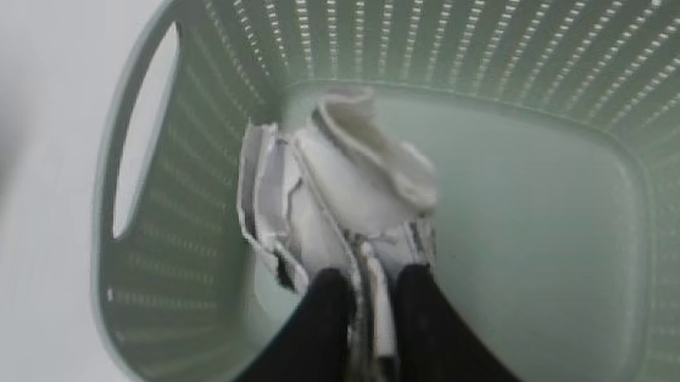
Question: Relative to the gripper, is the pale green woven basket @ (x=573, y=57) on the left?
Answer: no

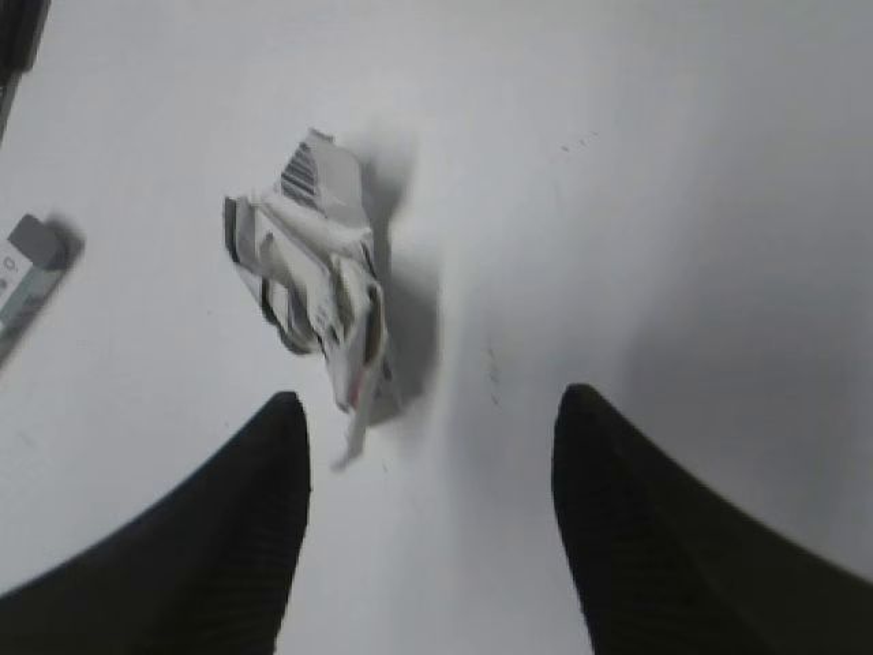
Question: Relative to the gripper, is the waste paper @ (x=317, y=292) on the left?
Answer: yes

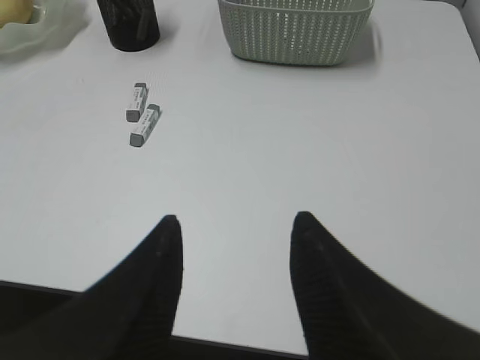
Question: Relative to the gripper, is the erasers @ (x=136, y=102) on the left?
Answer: yes

